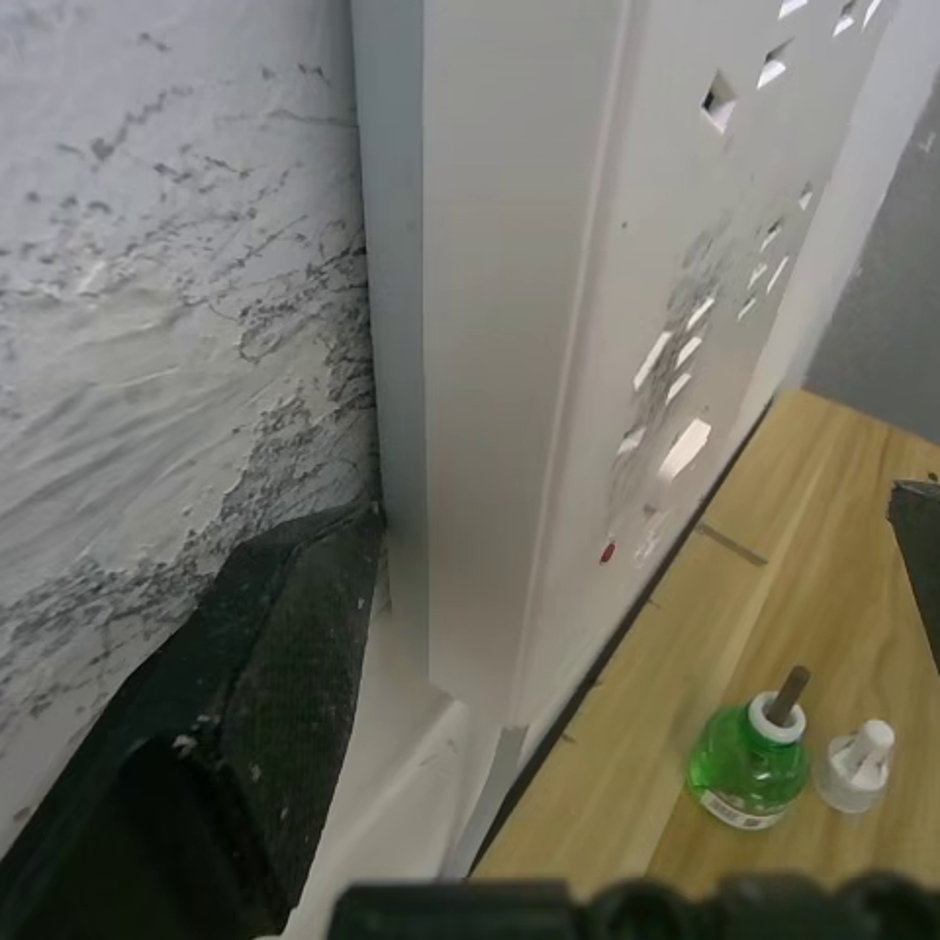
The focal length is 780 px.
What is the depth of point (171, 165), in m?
0.06
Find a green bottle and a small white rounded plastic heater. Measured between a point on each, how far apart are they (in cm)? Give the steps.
Green bottle: at (749, 762), depth ≈ 29.0 cm
Small white rounded plastic heater: at (848, 778), depth ≈ 30.7 cm
Gap across the image ≈ 4.6 cm
Depth gap = 30.7 − 29.0 = 1.7 cm
Total distance = √(gap across the image² + depth gap²) = √(4.6² + 1.7²) = 4.9 cm
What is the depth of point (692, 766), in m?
0.31
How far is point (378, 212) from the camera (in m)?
0.08
